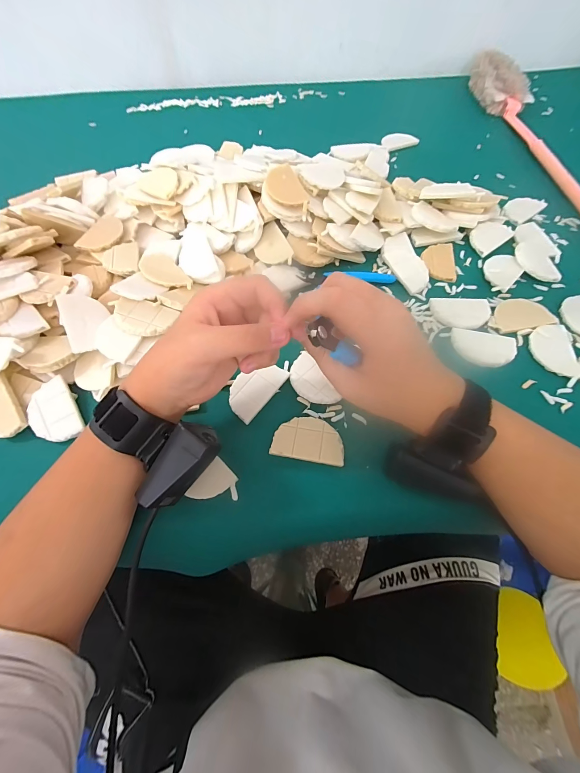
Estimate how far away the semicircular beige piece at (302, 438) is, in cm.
28.7
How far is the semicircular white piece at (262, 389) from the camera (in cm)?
31.2
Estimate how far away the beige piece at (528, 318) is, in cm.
35.6
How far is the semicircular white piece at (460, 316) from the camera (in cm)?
35.8
